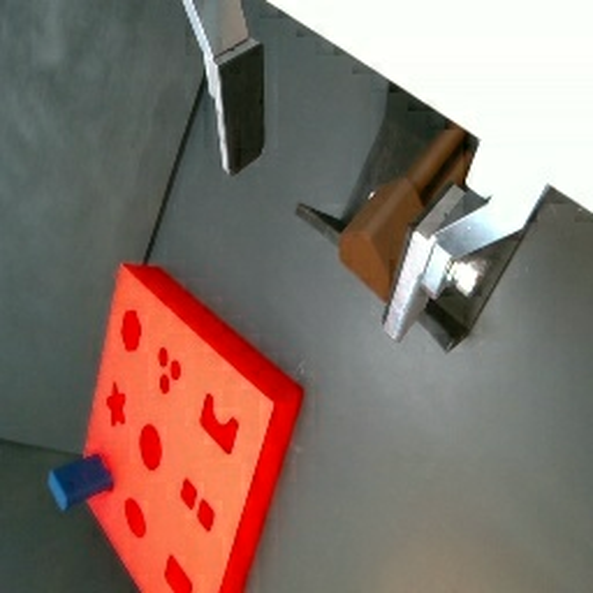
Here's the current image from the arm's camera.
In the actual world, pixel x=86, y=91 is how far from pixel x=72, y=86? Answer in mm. 13 mm
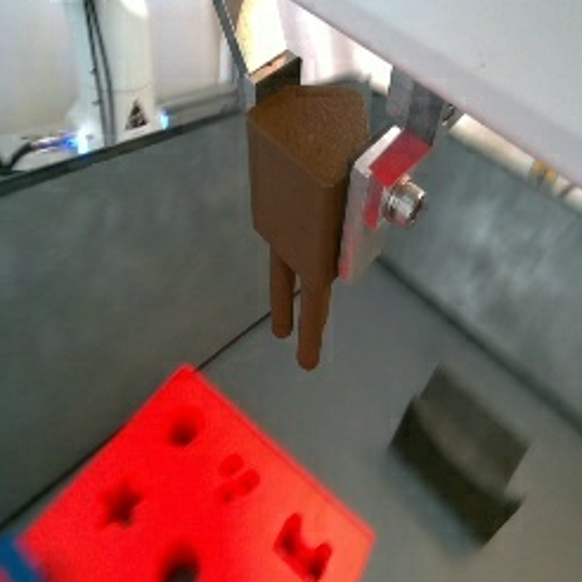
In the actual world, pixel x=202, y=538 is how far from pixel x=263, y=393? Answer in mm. 167 mm
